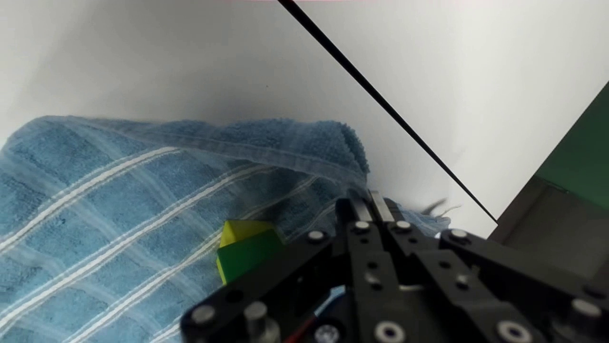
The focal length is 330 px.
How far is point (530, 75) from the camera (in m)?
0.423
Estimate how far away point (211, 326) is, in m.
0.081
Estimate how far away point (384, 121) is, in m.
0.350
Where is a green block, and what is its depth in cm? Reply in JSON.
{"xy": [241, 255], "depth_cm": 26.8}
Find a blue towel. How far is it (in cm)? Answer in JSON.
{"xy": [123, 191], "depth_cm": 25.7}
